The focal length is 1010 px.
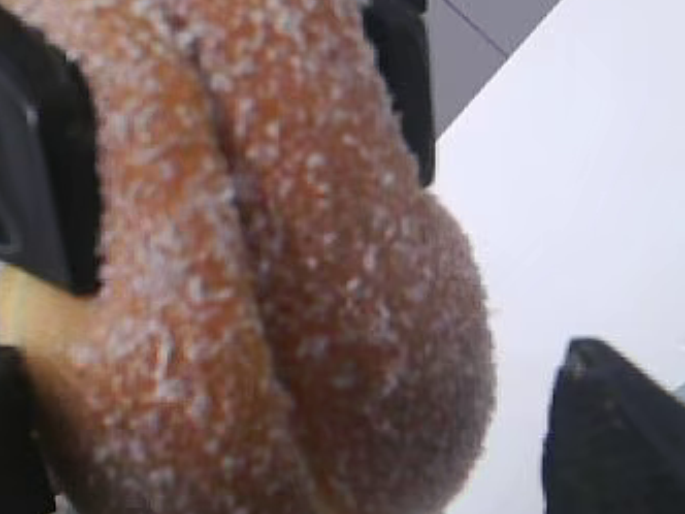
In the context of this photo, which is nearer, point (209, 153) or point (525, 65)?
point (209, 153)

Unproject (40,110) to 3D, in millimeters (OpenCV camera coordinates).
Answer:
(-30, -15, 99)

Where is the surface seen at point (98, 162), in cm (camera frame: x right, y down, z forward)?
(-2.5, -1.0, 10.3)

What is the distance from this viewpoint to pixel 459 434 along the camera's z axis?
114 millimetres

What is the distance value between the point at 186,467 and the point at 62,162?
0.109 ft

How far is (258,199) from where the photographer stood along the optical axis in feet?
0.338

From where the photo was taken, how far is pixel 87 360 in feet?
0.352

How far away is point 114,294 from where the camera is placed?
0.345 feet

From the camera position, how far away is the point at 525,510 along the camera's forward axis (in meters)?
0.621

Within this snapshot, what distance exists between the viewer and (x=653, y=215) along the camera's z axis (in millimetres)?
648

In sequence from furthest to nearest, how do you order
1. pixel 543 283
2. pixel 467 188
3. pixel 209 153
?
pixel 467 188
pixel 543 283
pixel 209 153

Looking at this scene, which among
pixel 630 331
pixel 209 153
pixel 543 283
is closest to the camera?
pixel 209 153

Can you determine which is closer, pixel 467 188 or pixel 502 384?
pixel 502 384

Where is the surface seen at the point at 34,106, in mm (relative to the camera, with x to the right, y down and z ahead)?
(-31, -15, 99)

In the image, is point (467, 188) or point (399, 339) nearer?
point (399, 339)

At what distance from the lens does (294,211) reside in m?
0.103

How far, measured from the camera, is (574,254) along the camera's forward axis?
26.75 inches

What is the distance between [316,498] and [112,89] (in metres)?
0.047

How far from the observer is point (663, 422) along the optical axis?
0.324 feet

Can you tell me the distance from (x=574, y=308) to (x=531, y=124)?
0.168 metres

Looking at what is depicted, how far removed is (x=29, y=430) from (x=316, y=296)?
38 mm

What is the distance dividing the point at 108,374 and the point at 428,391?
0.034 meters

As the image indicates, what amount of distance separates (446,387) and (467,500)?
56.6cm
